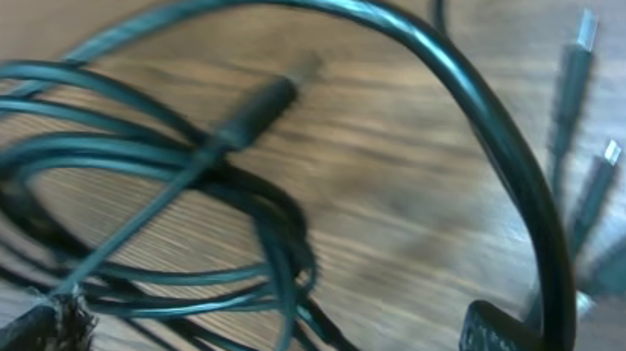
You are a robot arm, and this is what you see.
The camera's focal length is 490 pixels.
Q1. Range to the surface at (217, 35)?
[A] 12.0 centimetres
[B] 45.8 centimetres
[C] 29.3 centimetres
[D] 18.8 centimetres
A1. [C] 29.3 centimetres

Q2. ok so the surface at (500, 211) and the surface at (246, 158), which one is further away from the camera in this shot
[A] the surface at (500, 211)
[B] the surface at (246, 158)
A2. [B] the surface at (246, 158)

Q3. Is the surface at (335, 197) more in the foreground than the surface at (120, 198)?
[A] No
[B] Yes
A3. [B] Yes

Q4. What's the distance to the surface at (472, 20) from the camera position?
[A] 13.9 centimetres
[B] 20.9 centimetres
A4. [B] 20.9 centimetres

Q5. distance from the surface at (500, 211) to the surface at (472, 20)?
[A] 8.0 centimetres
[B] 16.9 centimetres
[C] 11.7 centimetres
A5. [A] 8.0 centimetres

